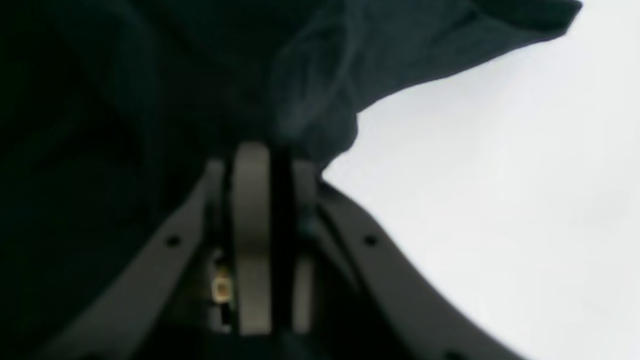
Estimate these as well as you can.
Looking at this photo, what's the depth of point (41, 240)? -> 6.4 inches
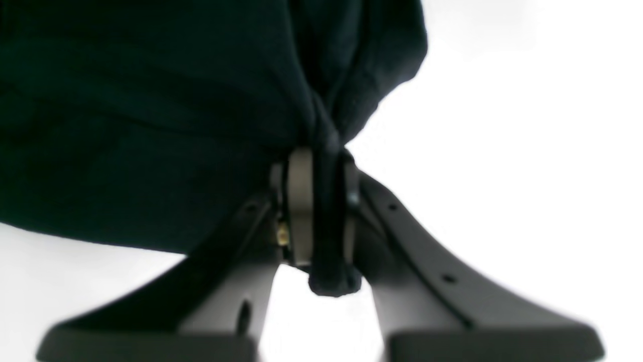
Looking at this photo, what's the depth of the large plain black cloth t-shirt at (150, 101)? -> 5.1 inches
